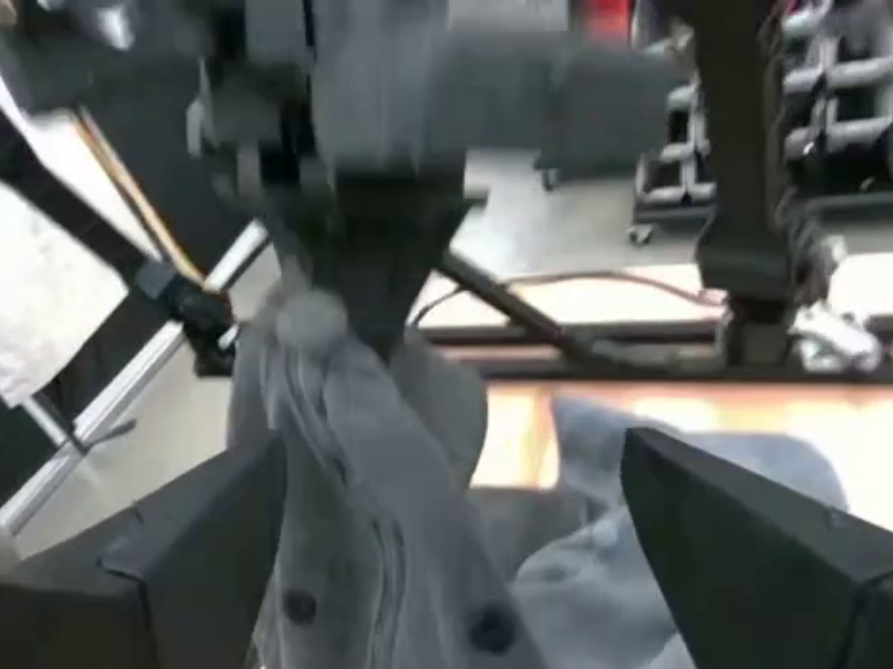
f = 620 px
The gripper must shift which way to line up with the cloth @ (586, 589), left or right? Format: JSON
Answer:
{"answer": "right"}
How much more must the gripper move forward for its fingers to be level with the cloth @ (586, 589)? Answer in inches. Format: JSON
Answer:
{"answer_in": 7.2}
